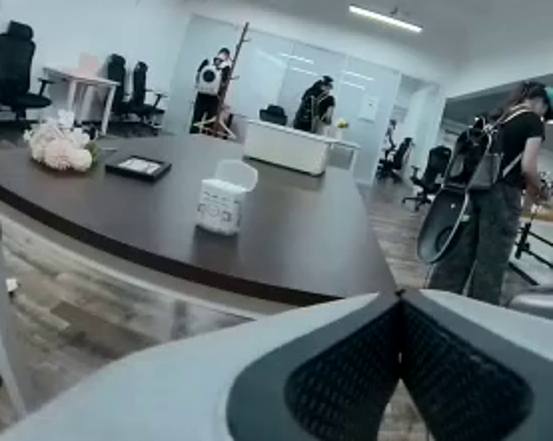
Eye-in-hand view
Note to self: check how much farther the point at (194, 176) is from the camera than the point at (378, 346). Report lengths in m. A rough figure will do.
0.72 m

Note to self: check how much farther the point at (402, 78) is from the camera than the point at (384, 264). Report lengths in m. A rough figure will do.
4.27 m

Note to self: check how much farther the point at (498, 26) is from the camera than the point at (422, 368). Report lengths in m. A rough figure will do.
2.97 m

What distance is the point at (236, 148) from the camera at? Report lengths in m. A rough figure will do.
1.38 m

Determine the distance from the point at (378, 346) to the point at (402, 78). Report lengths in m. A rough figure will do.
5.80 m

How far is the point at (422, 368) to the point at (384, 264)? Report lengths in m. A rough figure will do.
0.45 m

